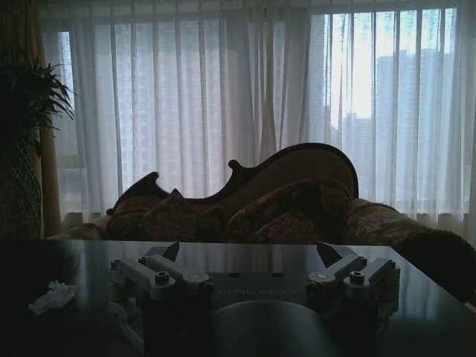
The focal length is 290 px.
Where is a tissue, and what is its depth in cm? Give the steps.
Position in the image: (60, 293)
Edges: (47, 292), (61, 307)
Apparent span = sqrt((61 - 47)**2 + (307 - 292)**2) = 21 px
Real span ~ 2.9 cm
Distance from the camera = focal length * real span / apparent span = 290 * 2.9 / 21 = 40.0 cm
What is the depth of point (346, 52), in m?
2.39
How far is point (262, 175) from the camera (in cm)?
189.9
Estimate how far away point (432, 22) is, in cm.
231.3
